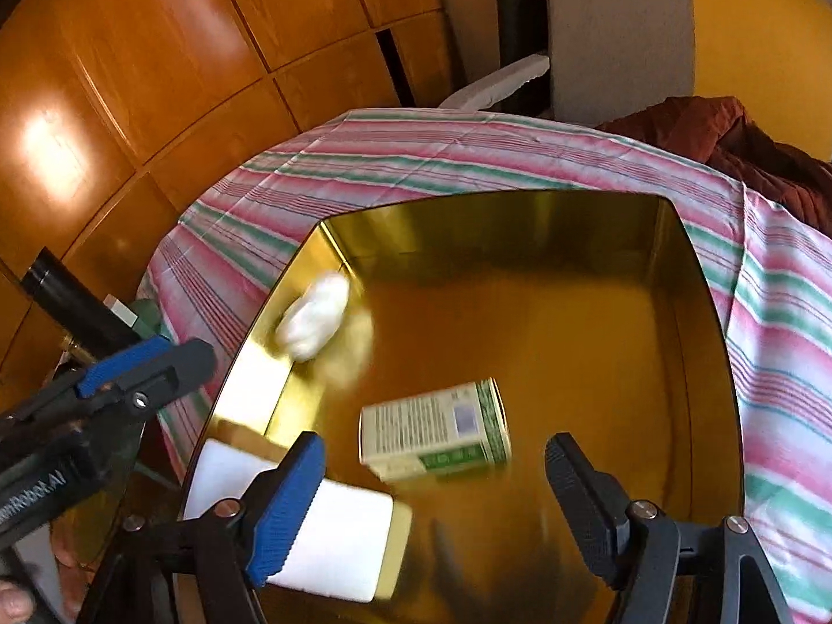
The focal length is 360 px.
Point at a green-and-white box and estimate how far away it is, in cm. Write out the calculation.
Position in the image: (436, 427)
Opposite edges: (359, 452), (506, 419)
Size in the image = sqrt((506 - 359)^2 + (452 - 419)^2) = 151 px
Physical size: about 7.3 cm
Distance from the camera = focal length * physical size / size in the image = 360 * 7.3 / 151 = 17.4 cm
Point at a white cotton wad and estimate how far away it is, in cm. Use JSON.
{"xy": [315, 315], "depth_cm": 22.6}
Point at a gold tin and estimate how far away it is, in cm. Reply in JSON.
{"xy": [690, 305], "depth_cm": 16.2}
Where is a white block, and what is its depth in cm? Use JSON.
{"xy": [344, 541], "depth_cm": 14.5}
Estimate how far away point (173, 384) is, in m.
0.107
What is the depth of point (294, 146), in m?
0.606
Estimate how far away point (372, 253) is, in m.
0.301
